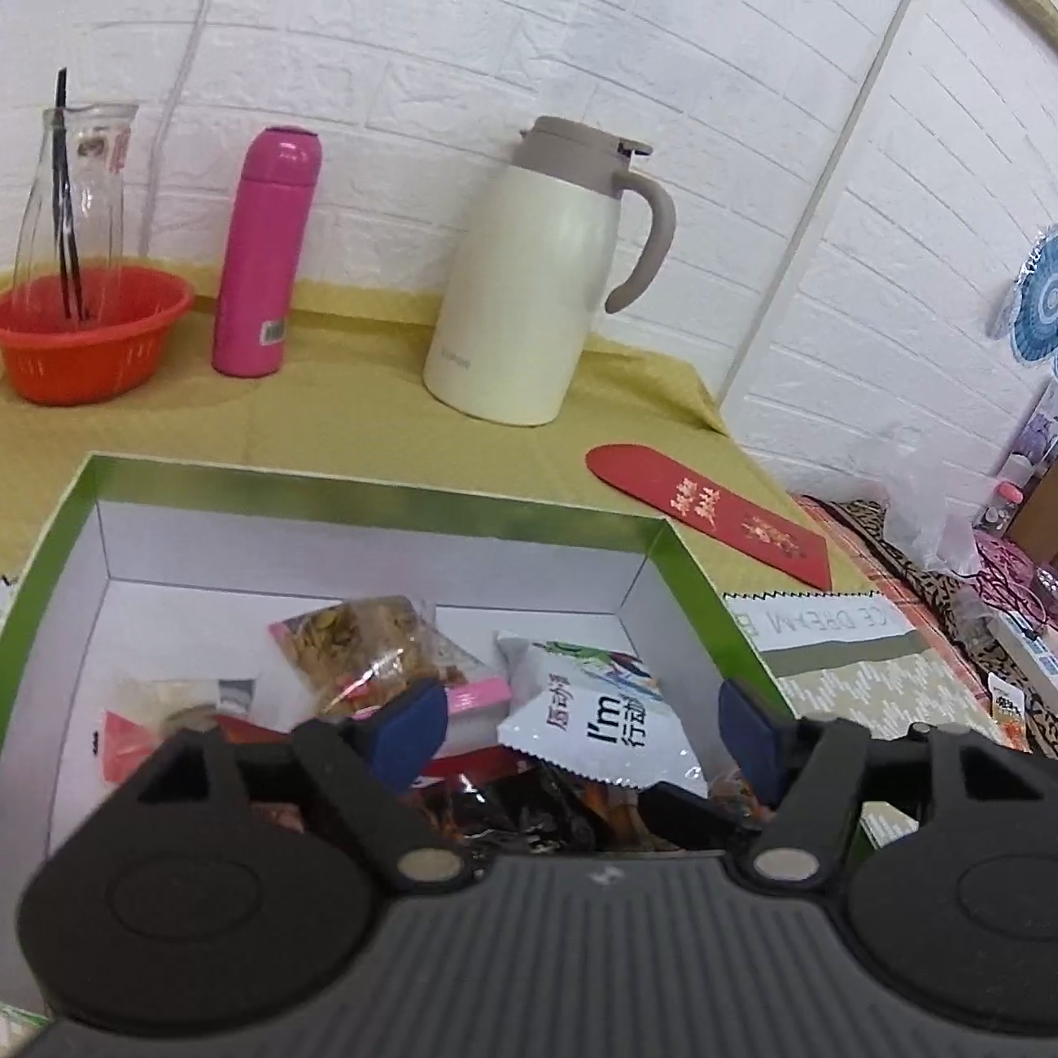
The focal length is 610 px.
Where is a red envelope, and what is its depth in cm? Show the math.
Position in the image: (707, 512)
Edges: (593, 448), (830, 569)
Span in pixels = sqrt((830 - 593)^2 + (569 - 448)^2) = 266 px
Real span ≈ 22.9 cm
Depth = focal length * real span / span in pixels = 610 * 22.9 / 266 = 52.5 cm
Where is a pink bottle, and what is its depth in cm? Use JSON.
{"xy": [268, 251], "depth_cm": 35.9}
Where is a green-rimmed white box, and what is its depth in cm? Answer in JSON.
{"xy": [365, 491], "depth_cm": 23.6}
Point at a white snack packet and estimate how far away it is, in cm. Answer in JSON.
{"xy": [593, 725], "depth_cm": 21.1}
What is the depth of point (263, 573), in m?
0.24
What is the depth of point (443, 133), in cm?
42.4
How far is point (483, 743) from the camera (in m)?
0.20
